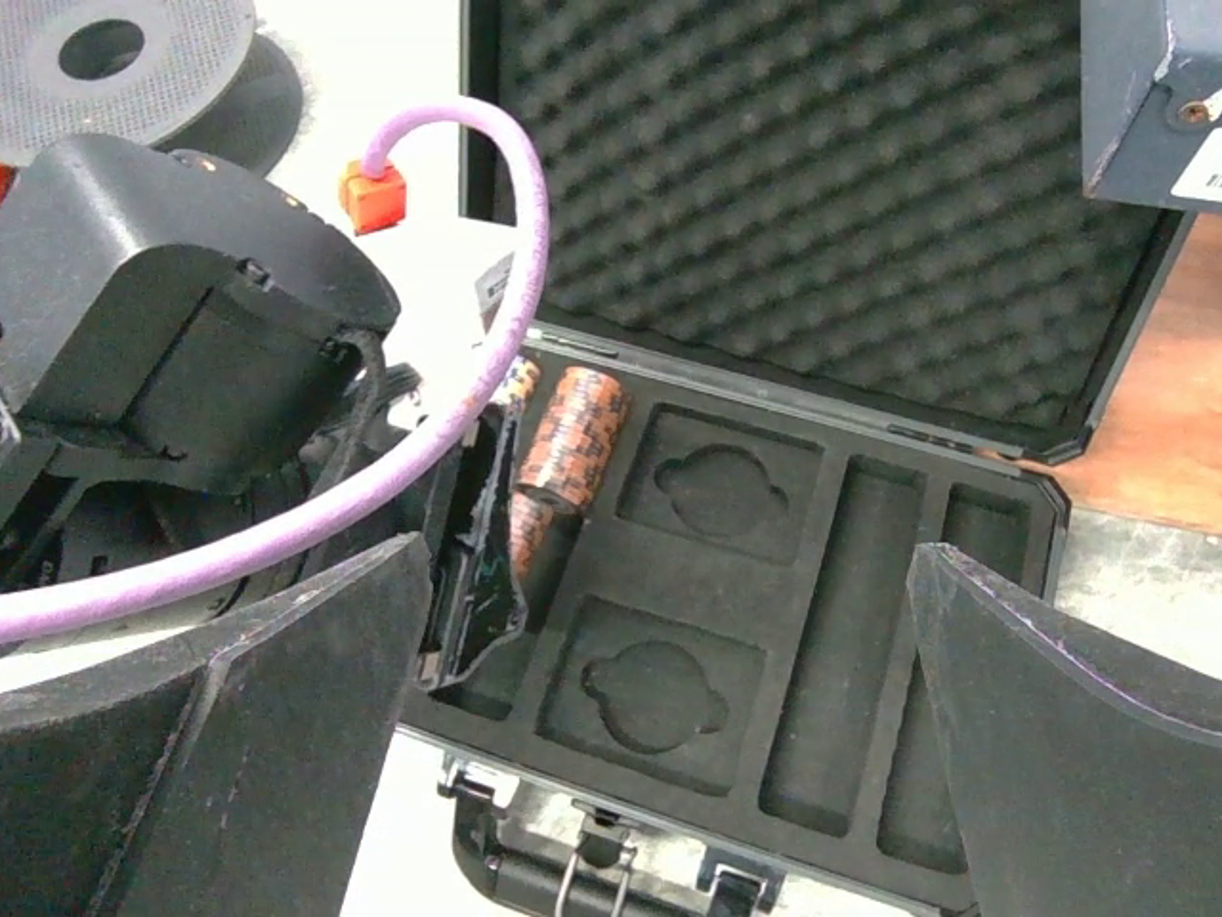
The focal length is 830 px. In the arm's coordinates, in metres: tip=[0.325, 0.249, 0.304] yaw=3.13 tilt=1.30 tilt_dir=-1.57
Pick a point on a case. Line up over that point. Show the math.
Case: at (852, 291)
Spot straight below the gripper: (722, 724)
Gap right in the picture ≈ 0.070 m
Gap up in the picture ≈ 0.199 m
Picture right, in the arm's axes = (cos(yaw), sin(yaw)) = (cos(3.13), sin(3.13)) = (-1.000, 0.012)
Picture up, in the arm's axes = (-sin(yaw), cos(yaw)) = (-0.012, -1.000)
Move = gap right × picture right + gap up × picture up = 0.070 × (-1.000, 0.012) + 0.199 × (-0.012, -1.000) = (-0.072, -0.198) m
New position = tip + move = (0.325, 0.249) + (-0.072, -0.198) = (0.253, 0.051) m
Length of the move = √((-0.072)² + (-0.198)²) = 0.211 m
Lined up to begin with (within 0.02 m)? 0.211 ≥ 0.02, so no
